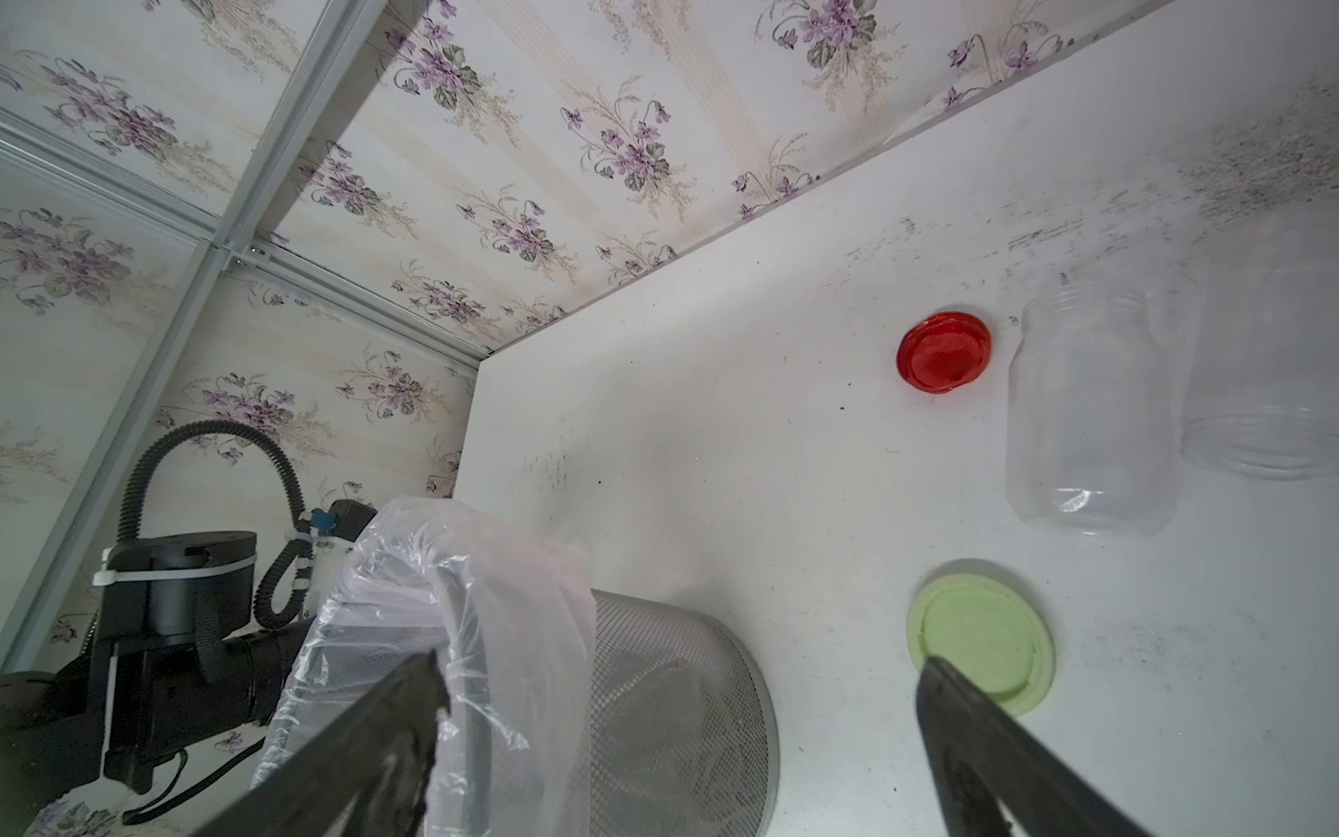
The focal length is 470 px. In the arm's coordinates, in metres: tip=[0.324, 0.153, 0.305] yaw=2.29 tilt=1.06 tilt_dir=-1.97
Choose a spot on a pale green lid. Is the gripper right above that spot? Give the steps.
Pale green lid: at (973, 623)
Spot straight below the gripper: (958, 665)
Offset right in the picture ~ 0.015 m
Offset up in the picture ~ 0.023 m
Picture right, in the arm's axes = (cos(yaw), sin(yaw)) = (cos(2.29), sin(2.29)) = (-0.659, 0.752)
Picture up, in the arm's axes = (-sin(yaw), cos(yaw)) = (-0.752, -0.659)
Move = offset right * picture right + offset up * picture up = 0.015 * (-0.659, 0.752) + 0.023 * (-0.752, -0.659) = (-0.027, -0.004) m
Goal = tip + move = (0.324, 0.153) + (-0.027, -0.004) = (0.297, 0.149) m
Length of the move = sqrt((-0.027)**2 + (-0.004)**2) = 0.027 m
Lined up (within 0.02 m)? 0.027 >= 0.02, so no
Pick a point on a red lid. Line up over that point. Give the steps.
Red lid: at (946, 347)
Spot straight below the gripper: (958, 665)
Offset right in the picture ~ 0.039 m, after correcting for the viewing angle (in raw pixels, the point is left of the landing spot)
Offset up in the picture ~ 0.212 m
Picture right, in the arm's axes = (cos(yaw), sin(yaw)) = (cos(2.29), sin(2.29)) = (-0.659, 0.752)
Picture up, in the arm's axes = (-sin(yaw), cos(yaw)) = (-0.752, -0.659)
Move = offset right * picture right + offset up * picture up = 0.039 * (-0.659, 0.752) + 0.212 * (-0.752, -0.659) = (-0.185, -0.110) m
Goal = tip + move = (0.324, 0.153) + (-0.185, -0.110) = (0.139, 0.043) m
Length of the move = sqrt((-0.185)**2 + (-0.110)**2) = 0.215 m
Lined up to begin with (within 0.02 m)? 0.215 >= 0.02, so no
